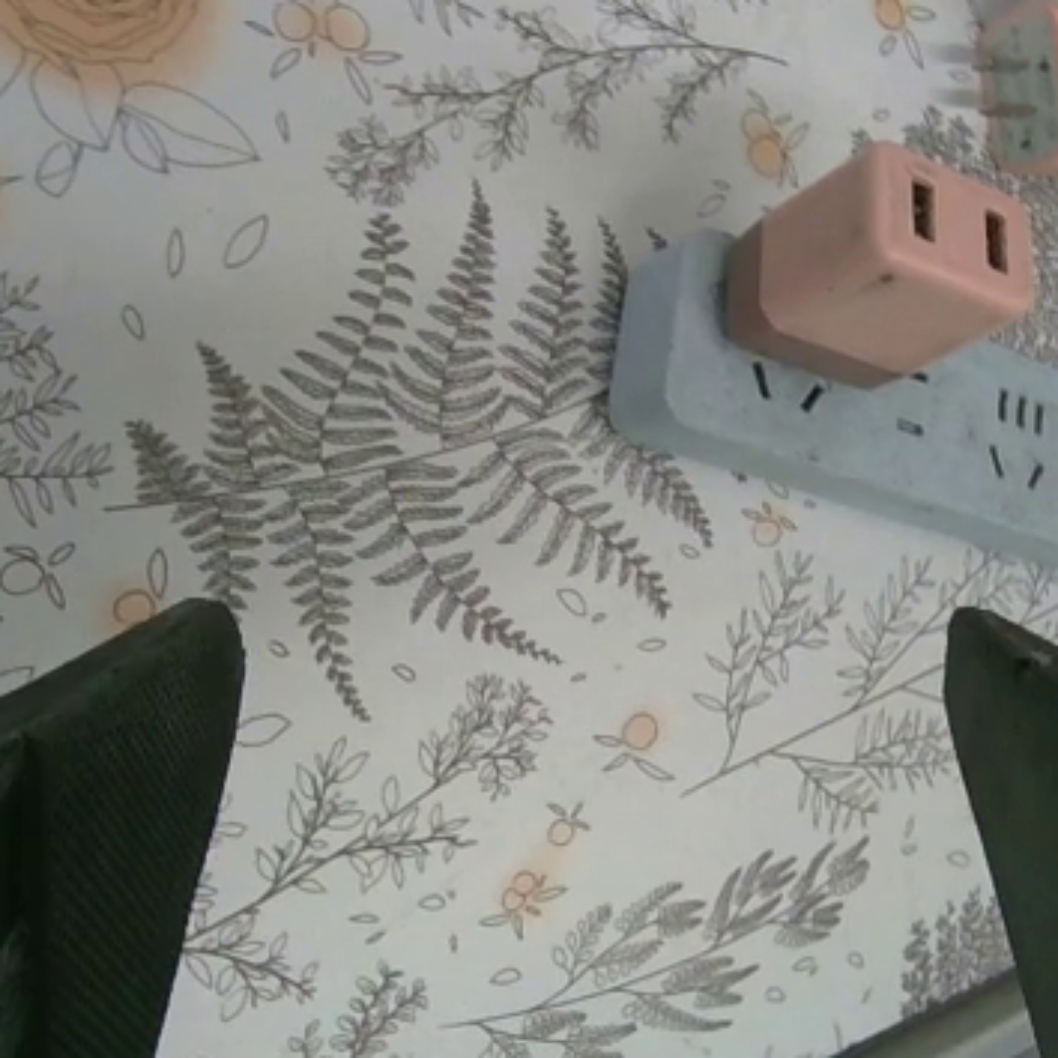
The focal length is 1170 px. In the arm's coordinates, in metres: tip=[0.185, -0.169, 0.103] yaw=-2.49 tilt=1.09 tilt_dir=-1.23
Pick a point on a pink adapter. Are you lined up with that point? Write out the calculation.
Pink adapter: at (898, 261)
Spot straight below the gripper: (354, 630)
Offset right in the image: about 0.069 m
Offset up in the image: about 0.063 m
Image right, in the arm's axes = (cos(yaw), sin(yaw)) = (cos(-2.49), sin(-2.49)) = (-0.795, -0.606)
Image up, in the arm's axes = (-sin(yaw), cos(yaw)) = (0.606, -0.795)
Move = offset right * image right + offset up * image up = 0.069 * (-0.795, -0.606) + 0.063 * (0.606, -0.795) = (-0.017, -0.092) m
New position = tip + move = (0.185, -0.169) + (-0.017, -0.092) = (0.168, -0.261) m
Distance to move = sqrt((-0.017)^2 + (-0.092)^2) = 0.094 m
Lined up (within 0.02 m)? 0.094 >= 0.02, so no
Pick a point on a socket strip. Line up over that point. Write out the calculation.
Socket strip: at (996, 449)
Spot straight below the gripper: (354, 630)
Offset right in the image: about 0.146 m
Offset up in the image: about 0.042 m
Image right, in the arm's axes = (cos(yaw), sin(yaw)) = (cos(-2.49), sin(-2.49)) = (-0.795, -0.606)
Image up, in the arm's axes = (-sin(yaw), cos(yaw)) = (0.606, -0.795)
Move = offset right * image right + offset up * image up = 0.146 * (-0.795, -0.606) + 0.042 * (0.606, -0.795) = (-0.091, -0.122) m
New position = tip + move = (0.185, -0.169) + (-0.091, -0.122) = (0.094, -0.291) m
Distance to move = sqrt((-0.091)^2 + (-0.122)^2) = 0.152 m
Lined up to begin with (within 0.02 m)? 0.152 >= 0.02, so no
